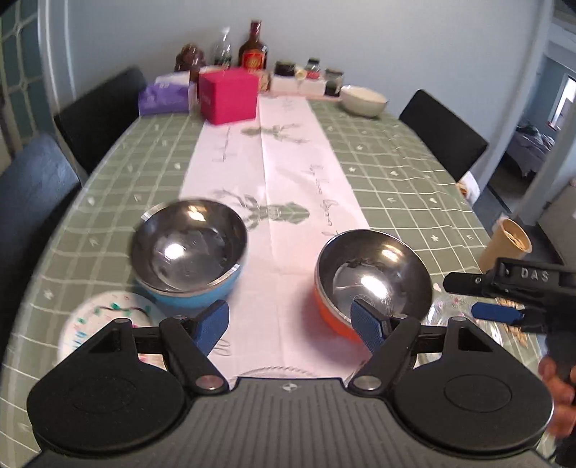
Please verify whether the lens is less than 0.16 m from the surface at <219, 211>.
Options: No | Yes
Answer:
No
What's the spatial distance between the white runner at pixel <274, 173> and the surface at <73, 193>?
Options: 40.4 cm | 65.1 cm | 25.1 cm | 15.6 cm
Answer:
40.4 cm
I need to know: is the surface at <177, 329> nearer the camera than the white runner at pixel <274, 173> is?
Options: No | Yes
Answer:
Yes
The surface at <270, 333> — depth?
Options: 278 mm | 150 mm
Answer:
278 mm
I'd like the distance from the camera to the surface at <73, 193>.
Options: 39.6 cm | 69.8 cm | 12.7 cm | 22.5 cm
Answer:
39.6 cm
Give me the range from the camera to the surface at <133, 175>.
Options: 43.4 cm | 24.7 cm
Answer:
43.4 cm
